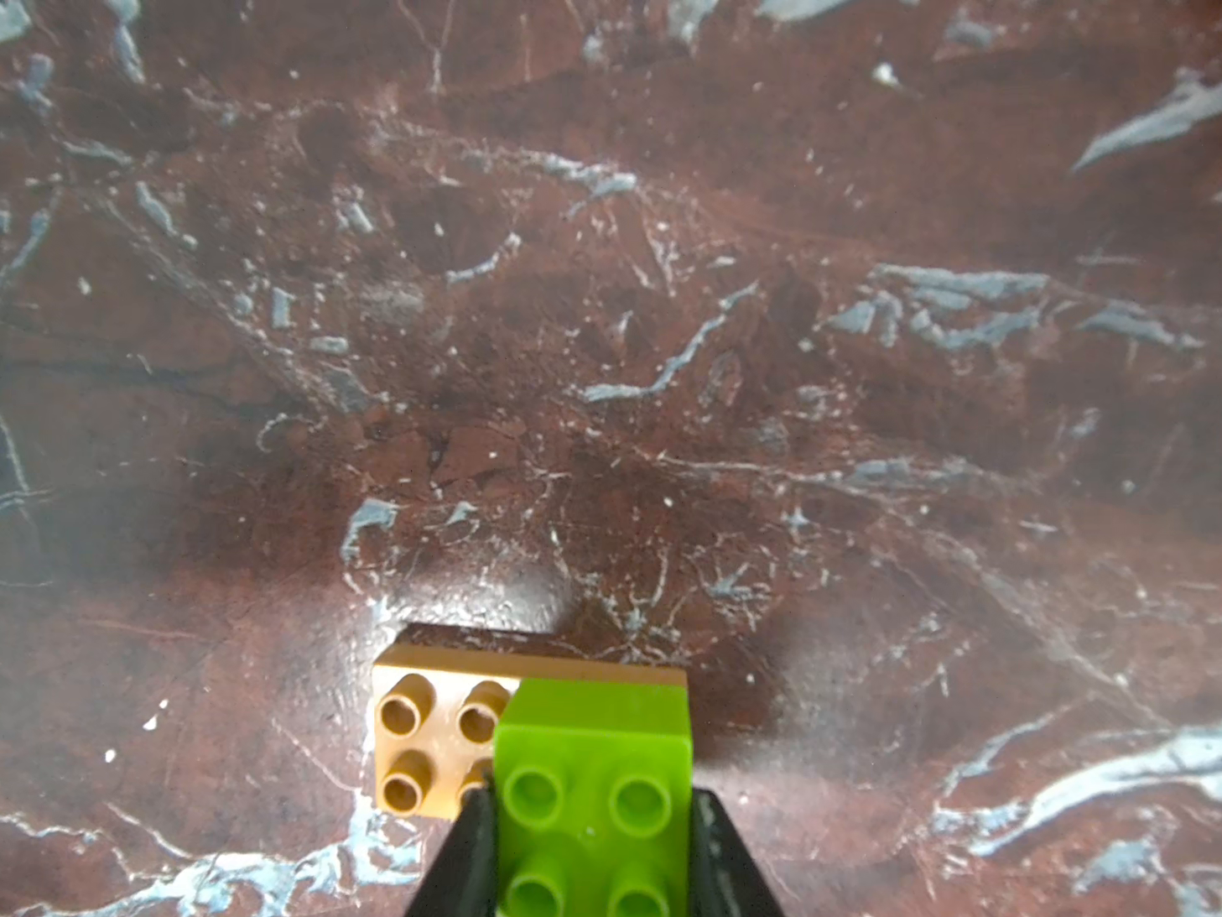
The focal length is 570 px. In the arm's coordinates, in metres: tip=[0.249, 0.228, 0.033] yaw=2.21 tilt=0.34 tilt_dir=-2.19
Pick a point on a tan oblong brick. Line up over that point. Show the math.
Tan oblong brick: pixel (429, 742)
Going straight down, the gripper lands at: (592, 817)
Offset right in the picture ≈ -0.035 m
Offset up in the picture ≈ 0.000 m
Picture right, in the arm's axes = (cos(yaw), sin(yaw)) = (cos(2.21), sin(2.21)) = (-0.597, 0.803)
Picture up, in the arm's axes = (-sin(yaw), cos(yaw)) = (-0.803, -0.597)
Move = offset right · picture right + offset up · picture up = -0.035 · (-0.597, 0.803) + 0.000 · (-0.803, -0.597) = (0.021, -0.028) m
New position = tip + move = (0.249, 0.228) + (0.021, -0.028) = (0.270, 0.200) m
Distance to move = √(0.021² + (-0.028)²) = 0.035 m
Lined up already (within 0.02 m)? 0.035 ≥ 0.02, so no
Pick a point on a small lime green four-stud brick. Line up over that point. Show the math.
Small lime green four-stud brick: pixel (595, 784)
Going straight down, the gripper lands at: (592, 817)
Offset right in the picture ≈ 0.002 m
Offset up in the picture ≈ 0.009 m
Picture right, in the arm's axes = (cos(yaw), sin(yaw)) = (cos(2.21), sin(2.21)) = (-0.597, 0.803)
Picture up, in the arm's axes = (-sin(yaw), cos(yaw)) = (-0.803, -0.597)
Move = offset right · picture right + offset up · picture up = 0.002 · (-0.597, 0.803) + 0.009 · (-0.803, -0.597) = (-0.008, -0.004) m
New position = tip + move = (0.249, 0.228) + (-0.008, -0.004) = (0.241, 0.224) m
Distance to move = √((-0.008)² + (-0.004)²) = 0.009 m
Lined up already (within 0.02 m)? 0.009 < 0.02, so yes
